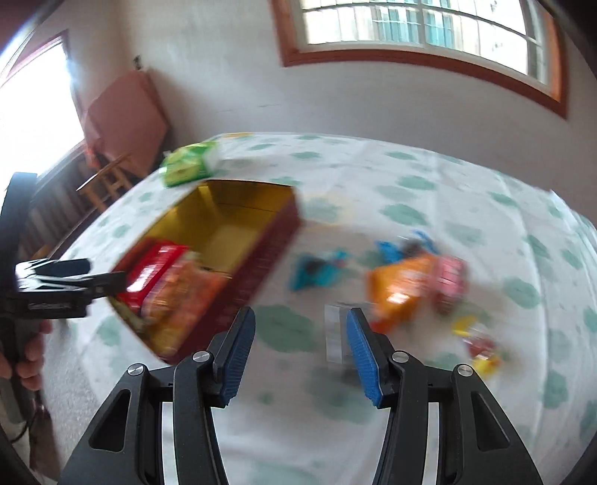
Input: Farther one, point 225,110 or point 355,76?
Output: The more distant is point 225,110.
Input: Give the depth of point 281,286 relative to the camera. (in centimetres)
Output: It's about 23.8 centimeters away.
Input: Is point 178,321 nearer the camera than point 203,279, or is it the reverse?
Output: Going with point 178,321.
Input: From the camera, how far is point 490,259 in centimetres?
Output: Around 21.6 centimeters.
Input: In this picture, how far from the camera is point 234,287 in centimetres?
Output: About 19.6 centimeters.
